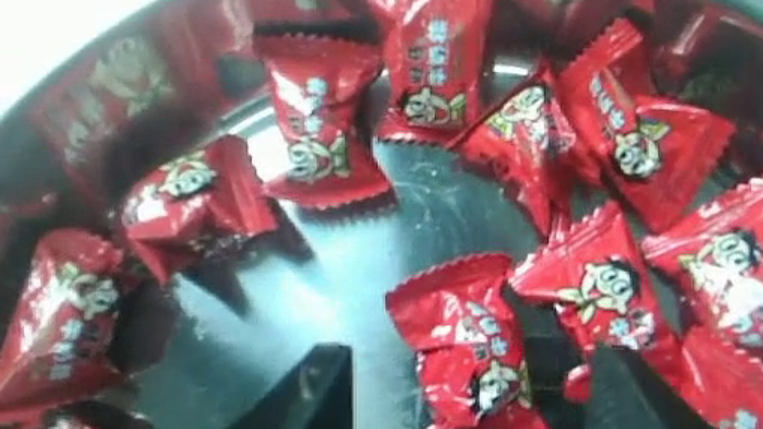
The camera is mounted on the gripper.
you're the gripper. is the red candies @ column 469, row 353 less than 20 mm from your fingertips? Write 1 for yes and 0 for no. 0
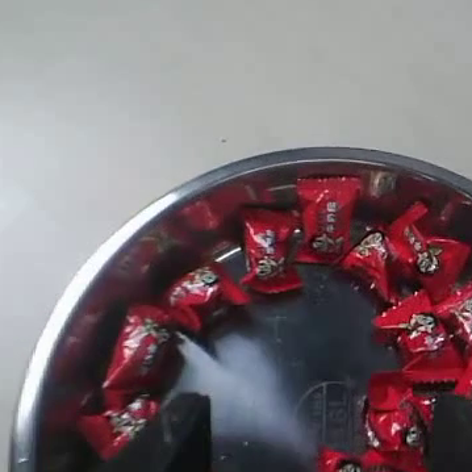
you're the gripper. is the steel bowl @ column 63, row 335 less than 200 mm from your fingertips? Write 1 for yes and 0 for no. 1
